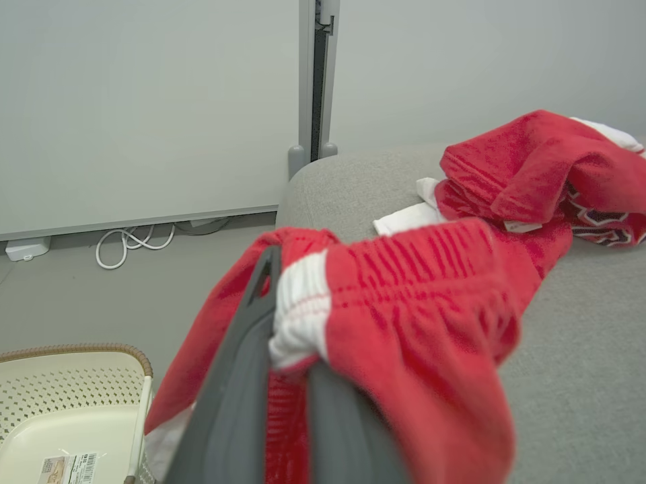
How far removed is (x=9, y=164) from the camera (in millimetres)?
617

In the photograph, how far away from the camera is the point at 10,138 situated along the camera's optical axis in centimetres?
58.8

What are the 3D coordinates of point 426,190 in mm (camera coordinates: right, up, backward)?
(107, 54, -355)

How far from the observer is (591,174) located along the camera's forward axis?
234mm

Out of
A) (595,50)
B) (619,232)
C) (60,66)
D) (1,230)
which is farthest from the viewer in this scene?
(595,50)

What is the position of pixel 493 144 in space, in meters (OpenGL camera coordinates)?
(0.143, 0.083, -0.288)

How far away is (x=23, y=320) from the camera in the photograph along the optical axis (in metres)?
0.618

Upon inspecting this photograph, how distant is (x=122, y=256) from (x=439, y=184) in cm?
77.4

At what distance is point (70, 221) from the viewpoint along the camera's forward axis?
0.735 meters

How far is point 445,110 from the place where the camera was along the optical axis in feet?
2.616

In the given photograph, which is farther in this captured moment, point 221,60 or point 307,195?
point 221,60

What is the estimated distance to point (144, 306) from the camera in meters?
0.674

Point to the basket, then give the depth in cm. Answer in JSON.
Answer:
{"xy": [44, 351], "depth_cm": 41.1}

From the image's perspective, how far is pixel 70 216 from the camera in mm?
727

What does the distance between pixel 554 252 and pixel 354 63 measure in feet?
1.867

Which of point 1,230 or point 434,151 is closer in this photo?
point 434,151

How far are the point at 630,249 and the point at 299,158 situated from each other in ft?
2.021

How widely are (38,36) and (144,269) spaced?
503 millimetres
